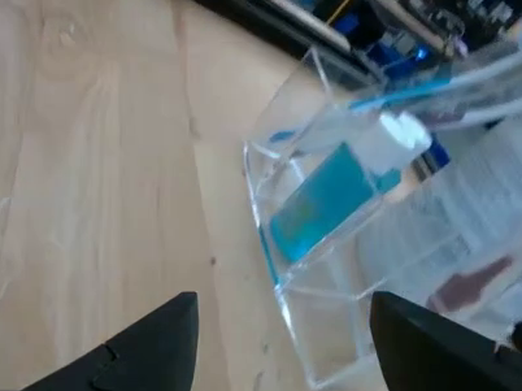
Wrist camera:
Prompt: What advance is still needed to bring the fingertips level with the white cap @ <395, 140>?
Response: About 11.4 cm, forward only.

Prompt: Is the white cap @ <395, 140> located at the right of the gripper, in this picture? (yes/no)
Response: yes

